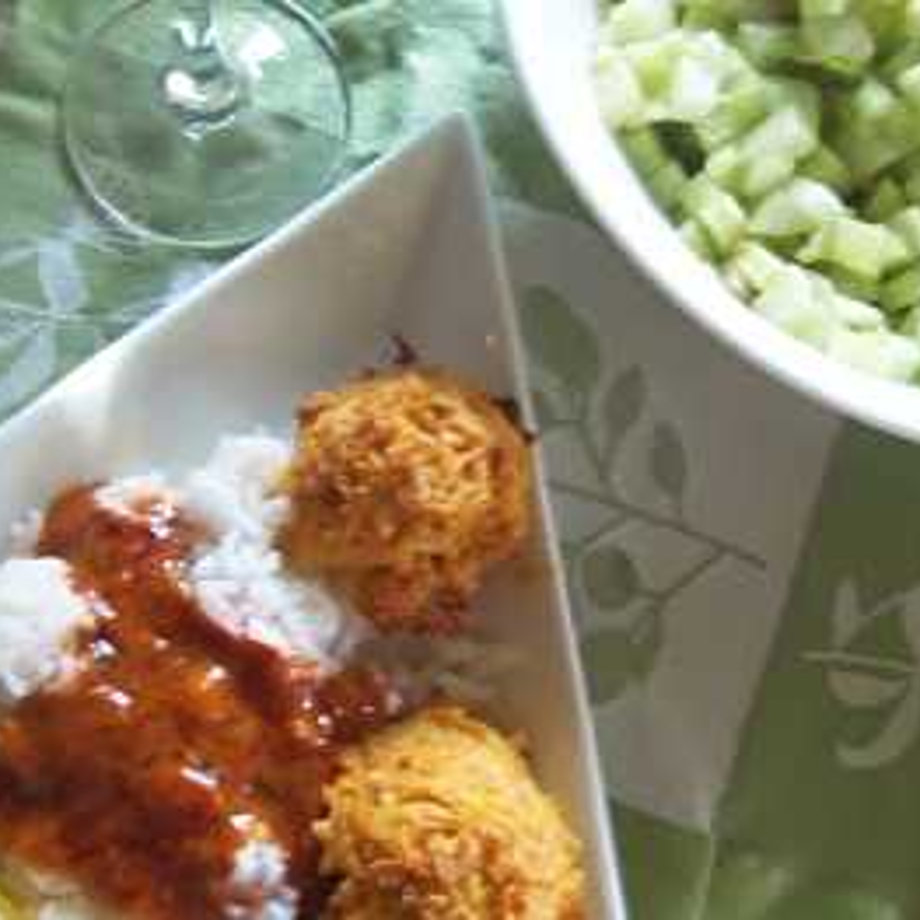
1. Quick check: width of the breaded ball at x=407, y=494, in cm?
5.8 centimetres
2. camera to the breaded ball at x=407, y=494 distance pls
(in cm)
80.7 centimetres
